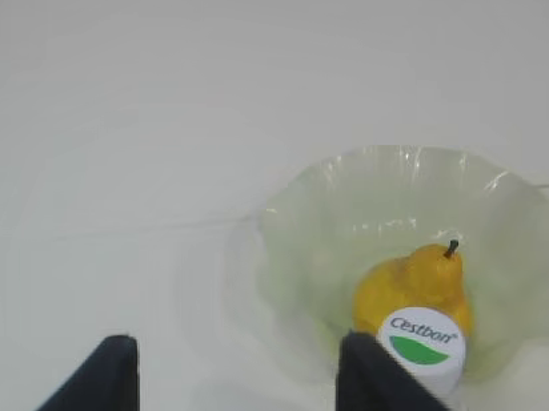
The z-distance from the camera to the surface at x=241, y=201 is 22.8 inches.
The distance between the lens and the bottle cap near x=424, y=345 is 9.9 inches.
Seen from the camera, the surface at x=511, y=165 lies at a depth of 23.6 inches.
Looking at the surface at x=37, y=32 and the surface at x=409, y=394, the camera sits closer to the surface at x=409, y=394.
